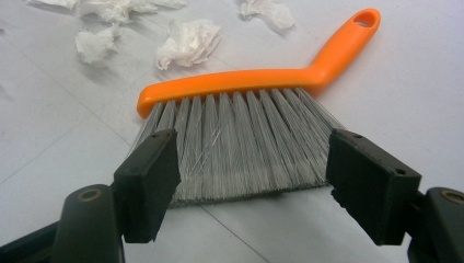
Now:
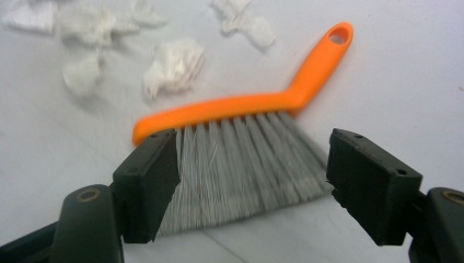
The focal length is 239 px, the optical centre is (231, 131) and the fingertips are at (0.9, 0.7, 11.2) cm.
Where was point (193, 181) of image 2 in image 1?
[197, 149]
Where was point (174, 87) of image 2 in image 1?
[186, 61]
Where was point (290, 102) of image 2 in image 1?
[310, 79]
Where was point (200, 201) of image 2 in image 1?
[203, 172]
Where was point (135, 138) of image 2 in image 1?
[139, 106]
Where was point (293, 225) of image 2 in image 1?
[307, 209]
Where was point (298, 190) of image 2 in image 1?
[314, 169]
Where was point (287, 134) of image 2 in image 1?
[305, 111]
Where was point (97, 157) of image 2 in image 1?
[101, 124]
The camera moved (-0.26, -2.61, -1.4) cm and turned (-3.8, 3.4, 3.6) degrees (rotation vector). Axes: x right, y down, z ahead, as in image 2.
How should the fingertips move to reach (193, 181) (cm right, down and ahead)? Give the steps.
In image 1: (197, 149)
Lens distortion: small
Corrected for the turn = (197, 149) rotated by (3.8, -3.4, -3.6) degrees = (183, 136)
Parallax in y = 136 − 181 = -45 px
Pixels from centre = 136 − 131 = 5 px
Depth = (focal length × move down − pixels from centre × move ahead) / parallax = (239 × (-2.61) − 5 × (-1.4)) / (-45) = (-623.79 − (-7)) / (-45) = -616.79 / (-45) = 13.7 cm
Right of the camera = (x − centre x) × depth / focal length = (193 − 231) × 13.7 / 239 = -2.2 cm
Down from the camera = (y − centre y) × depth / focal length = (181 − 131) × 13.7 / 239 = 2.9 cm
Offset = (right, down, depth) − fingertips = (-2.2, 2.9, 13.7) − (0.9, 0.7, 11.2) = (-3.1, 2.2, 2.5) cm
If I closed now, would that point be between the fingertips? no
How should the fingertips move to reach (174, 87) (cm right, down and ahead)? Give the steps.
In image 1: (186, 61)
Lens distortion: small
Corrected for the turn = (186, 61) rotated by (3.8, -3.4, -3.6) degrees = (165, 46)
Parallax in y = 46 − 87 = -41 px
Pixels from centre = 46 − 131 = -85 px
Depth = (focal length × move down − pixels from centre × move ahead) / parallax = (239 × (-2.61) − (-85) × (-1.4)) / (-41) = (-623.79 − 119) / (-41) = -742.79 / (-41) = 18.1 cm
Right of the camera = (x − centre x) × depth / focal length = (174 − 231) × 18.1 / 239 = -4.3 cm
Down from the camera = (y − centre y) × depth / focal length = (87 − 131) × 18.1 / 239 = -3.3 cm
Offset = (right, down, depth) − fingertips = (-4.3, -3.3, 18.1) − (0.9, 0.7, 11.2) = (-5.2, -4.0, 6.9) cm
If I closed now, would that point be between the fingertips? no
